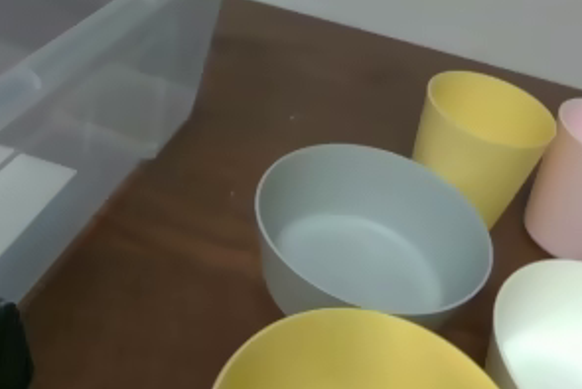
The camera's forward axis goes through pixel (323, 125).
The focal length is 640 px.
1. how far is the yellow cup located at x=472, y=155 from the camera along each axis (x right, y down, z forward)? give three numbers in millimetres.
(79, 16, 341)
